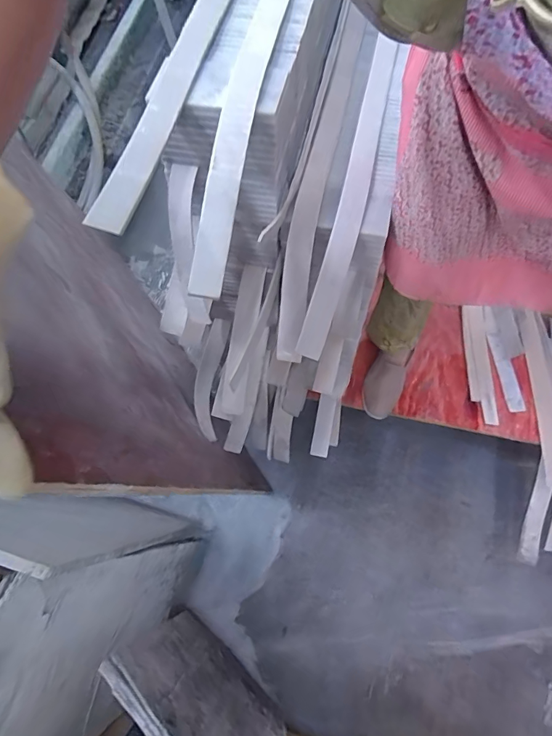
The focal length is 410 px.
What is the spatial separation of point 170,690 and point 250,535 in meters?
0.53

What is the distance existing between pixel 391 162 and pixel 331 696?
3.588 feet

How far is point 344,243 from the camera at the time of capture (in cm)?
54.1

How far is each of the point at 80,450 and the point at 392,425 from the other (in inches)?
37.49

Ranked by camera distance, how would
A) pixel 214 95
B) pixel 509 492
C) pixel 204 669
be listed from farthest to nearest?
pixel 509 492 → pixel 204 669 → pixel 214 95

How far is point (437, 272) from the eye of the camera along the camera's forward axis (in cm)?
65.0

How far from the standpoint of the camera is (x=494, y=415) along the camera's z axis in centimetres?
91.9

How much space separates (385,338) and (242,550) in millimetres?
669

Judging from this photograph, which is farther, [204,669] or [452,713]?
[452,713]

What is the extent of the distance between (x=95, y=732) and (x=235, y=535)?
47.6 cm

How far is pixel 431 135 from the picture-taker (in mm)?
468

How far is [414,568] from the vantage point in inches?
40.48

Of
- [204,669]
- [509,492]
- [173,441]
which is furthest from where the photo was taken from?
[509,492]

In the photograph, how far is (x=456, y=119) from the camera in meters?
0.44

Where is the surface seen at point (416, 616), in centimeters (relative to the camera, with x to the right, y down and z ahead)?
(33.9, 60.1, 99.1)

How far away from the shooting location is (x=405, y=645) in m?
0.97

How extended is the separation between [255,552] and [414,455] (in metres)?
0.50

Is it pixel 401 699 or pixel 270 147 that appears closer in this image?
pixel 270 147

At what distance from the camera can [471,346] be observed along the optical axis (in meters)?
0.99

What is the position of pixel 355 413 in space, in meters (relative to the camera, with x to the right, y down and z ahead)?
(0.225, 0.129, 1.155)

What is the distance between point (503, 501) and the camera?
1.04m

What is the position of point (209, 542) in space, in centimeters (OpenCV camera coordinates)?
(-17.8, 46.3, 109.2)

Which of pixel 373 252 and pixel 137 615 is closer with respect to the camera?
pixel 373 252
